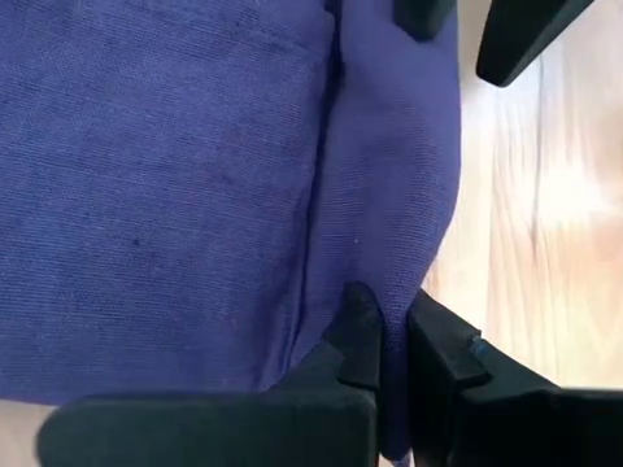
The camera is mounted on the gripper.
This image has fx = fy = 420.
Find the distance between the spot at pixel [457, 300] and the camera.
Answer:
14.6 centimetres
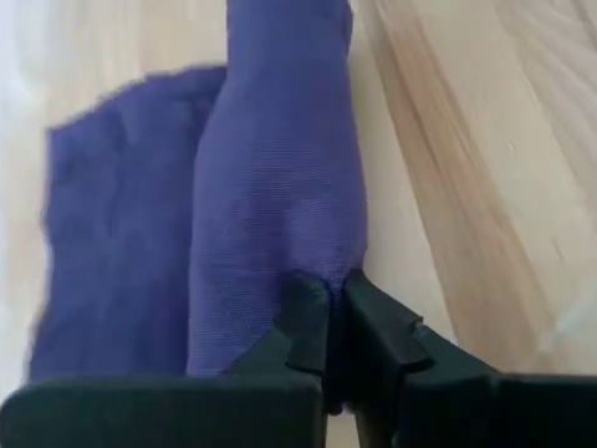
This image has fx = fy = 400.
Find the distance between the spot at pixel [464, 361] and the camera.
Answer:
6.2 centimetres
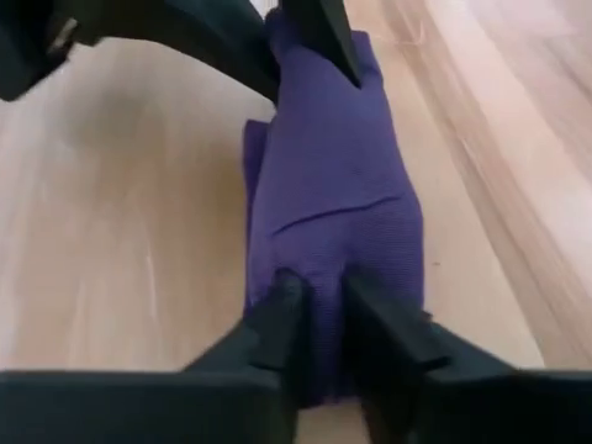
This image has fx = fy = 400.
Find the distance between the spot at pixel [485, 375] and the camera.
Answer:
5.7 centimetres
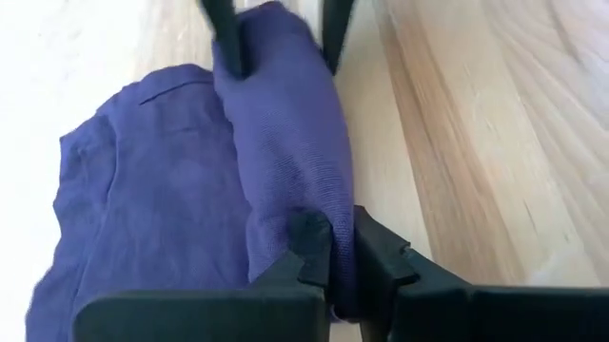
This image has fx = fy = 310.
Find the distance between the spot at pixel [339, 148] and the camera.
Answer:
10.5 centimetres
